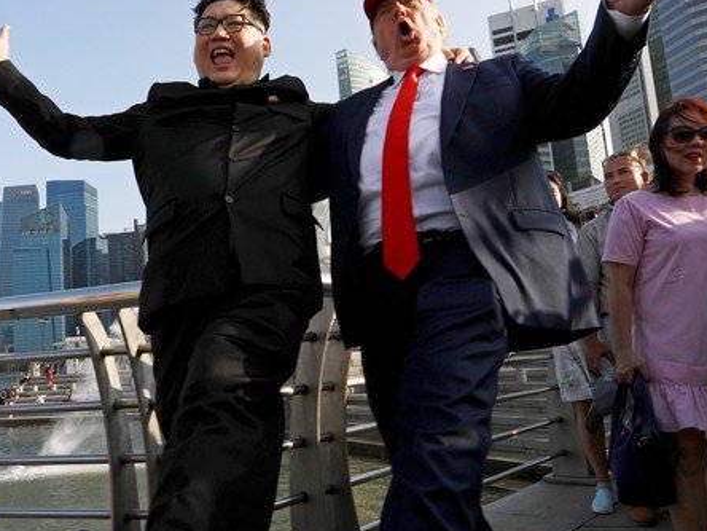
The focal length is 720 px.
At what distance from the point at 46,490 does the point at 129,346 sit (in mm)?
8956

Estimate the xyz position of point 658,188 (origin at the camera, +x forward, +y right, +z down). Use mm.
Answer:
(2502, 1013, -256)

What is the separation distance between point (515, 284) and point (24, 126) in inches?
51.5

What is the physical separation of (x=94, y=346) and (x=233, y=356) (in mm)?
959

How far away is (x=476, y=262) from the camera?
1476 mm

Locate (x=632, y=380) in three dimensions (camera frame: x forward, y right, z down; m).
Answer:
(2.35, 0.88, 0.36)

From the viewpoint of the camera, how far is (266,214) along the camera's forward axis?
1.58 metres

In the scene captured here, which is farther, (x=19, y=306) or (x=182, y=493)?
(x=19, y=306)

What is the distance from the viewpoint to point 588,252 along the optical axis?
3696 millimetres

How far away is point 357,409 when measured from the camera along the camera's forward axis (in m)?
15.5

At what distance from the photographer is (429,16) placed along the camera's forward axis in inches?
74.5

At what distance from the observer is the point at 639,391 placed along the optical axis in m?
2.31

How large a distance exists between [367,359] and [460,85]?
0.67 m

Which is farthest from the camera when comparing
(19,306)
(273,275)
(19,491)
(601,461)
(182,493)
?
(19,491)

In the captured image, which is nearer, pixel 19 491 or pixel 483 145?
pixel 483 145

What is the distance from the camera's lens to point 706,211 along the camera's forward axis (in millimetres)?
2484

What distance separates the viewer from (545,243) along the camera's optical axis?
156 centimetres

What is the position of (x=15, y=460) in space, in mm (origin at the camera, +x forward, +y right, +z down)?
(2116, -1036, 594)

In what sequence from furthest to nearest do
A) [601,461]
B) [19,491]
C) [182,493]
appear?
[19,491] > [601,461] > [182,493]

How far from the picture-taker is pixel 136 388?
6.99ft

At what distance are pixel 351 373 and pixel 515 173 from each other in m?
1.16

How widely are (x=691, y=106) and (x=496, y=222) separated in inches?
52.1

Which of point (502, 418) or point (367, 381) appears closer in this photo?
point (367, 381)
